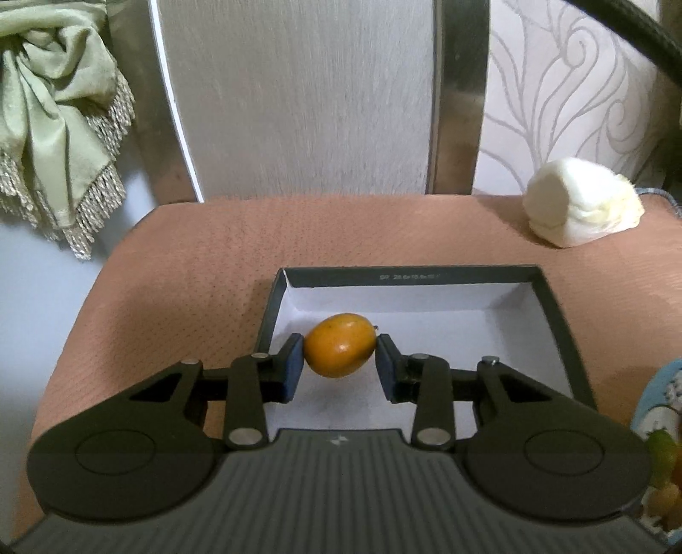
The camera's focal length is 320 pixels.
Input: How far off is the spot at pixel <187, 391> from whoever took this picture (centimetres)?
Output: I'd say 7.5 cm.
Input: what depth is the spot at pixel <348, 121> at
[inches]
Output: Approximately 12.2 in.
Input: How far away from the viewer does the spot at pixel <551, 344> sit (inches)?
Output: Depth: 6.1 in.
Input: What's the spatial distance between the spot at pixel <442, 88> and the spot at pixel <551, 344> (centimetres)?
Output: About 26.2 cm, straight-line.
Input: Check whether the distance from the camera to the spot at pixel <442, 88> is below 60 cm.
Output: yes
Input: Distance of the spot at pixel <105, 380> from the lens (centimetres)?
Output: Looks like 17.8 cm.
